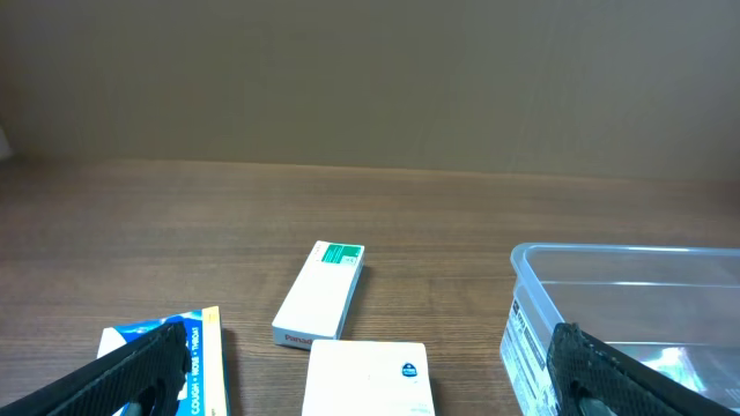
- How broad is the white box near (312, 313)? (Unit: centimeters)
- Something like 5.3 centimeters.
